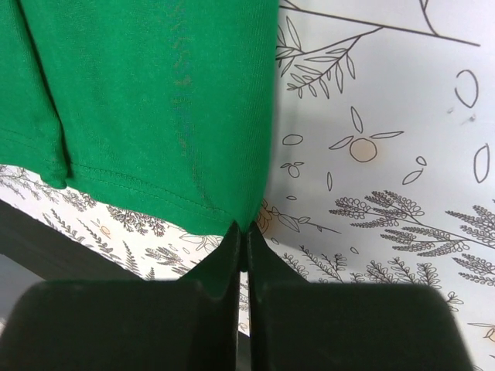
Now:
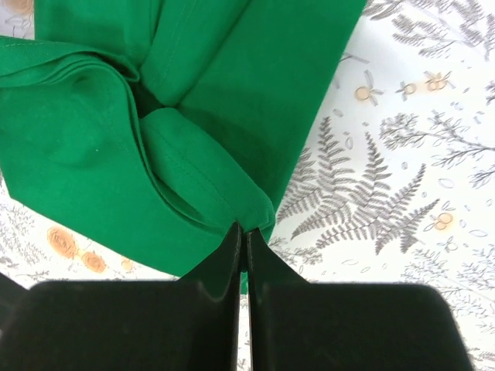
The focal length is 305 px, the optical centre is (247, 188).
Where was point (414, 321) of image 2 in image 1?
on the gripper
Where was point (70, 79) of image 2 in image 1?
out of view
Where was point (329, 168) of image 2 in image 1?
out of view
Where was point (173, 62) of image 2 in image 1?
out of view
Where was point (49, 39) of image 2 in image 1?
out of view
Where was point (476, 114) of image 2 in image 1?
out of view
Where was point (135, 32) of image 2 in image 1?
out of view
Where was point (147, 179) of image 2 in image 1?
out of view
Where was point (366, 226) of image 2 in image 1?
out of view
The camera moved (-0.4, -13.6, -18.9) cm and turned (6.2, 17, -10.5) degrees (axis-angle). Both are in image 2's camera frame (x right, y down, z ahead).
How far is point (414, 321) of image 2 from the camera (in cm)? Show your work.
In image 1: it moves with the camera, so can't triangulate
Depth by eye ≈ 3.1 cm
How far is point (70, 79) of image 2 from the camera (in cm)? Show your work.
In image 1: out of view, so can't triangulate
Depth by eye ≈ 18.2 cm
